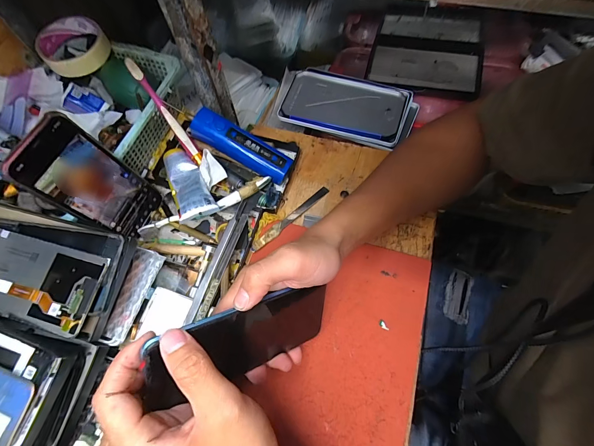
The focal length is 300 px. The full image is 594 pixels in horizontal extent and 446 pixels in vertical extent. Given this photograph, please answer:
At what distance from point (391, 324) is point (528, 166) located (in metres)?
0.206

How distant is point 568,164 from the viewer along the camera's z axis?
0.861 ft

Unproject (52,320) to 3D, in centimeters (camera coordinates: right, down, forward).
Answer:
(-21.5, 8.6, 26.3)

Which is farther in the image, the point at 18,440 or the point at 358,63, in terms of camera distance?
the point at 358,63

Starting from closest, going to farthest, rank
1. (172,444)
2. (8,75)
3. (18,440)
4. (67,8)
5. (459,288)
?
(172,444)
(18,440)
(8,75)
(459,288)
(67,8)

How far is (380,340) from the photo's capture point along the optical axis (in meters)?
0.313

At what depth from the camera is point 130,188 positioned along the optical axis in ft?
1.153

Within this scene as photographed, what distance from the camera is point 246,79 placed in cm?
57.2

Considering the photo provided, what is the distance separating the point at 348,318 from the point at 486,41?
484 mm

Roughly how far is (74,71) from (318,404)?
50.4 centimetres

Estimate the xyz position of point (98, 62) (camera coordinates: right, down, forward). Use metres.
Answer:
(-0.265, -0.214, 0.399)

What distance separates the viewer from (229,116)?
414mm

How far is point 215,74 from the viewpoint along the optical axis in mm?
355

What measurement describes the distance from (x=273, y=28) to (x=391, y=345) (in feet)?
2.086

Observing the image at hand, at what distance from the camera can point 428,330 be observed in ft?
1.551

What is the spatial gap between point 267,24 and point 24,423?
705 mm

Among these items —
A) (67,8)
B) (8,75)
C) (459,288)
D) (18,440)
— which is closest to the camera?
(18,440)

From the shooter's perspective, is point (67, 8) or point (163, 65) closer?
point (163, 65)

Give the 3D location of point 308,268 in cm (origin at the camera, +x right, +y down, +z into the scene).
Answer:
(0.9, 3.7, 23.9)

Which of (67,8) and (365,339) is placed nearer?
(365,339)

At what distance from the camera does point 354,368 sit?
304mm

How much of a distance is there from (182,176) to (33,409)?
25.9cm

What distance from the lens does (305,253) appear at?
23.9cm
